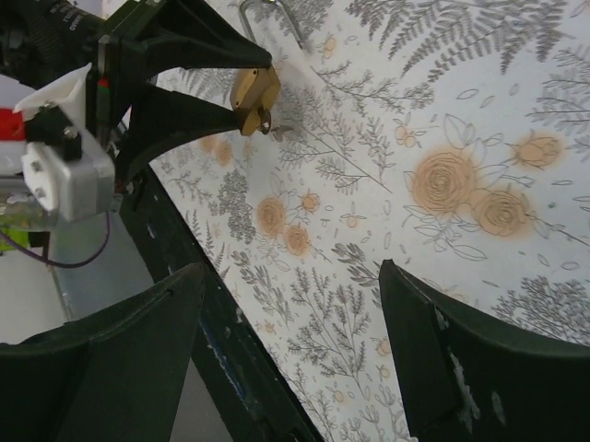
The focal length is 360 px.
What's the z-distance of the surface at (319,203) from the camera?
31.4 cm

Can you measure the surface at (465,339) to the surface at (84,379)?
7.6 cm

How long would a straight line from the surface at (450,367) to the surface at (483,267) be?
16.2 cm

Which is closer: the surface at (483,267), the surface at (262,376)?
The surface at (483,267)

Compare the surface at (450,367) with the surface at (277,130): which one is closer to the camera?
The surface at (450,367)

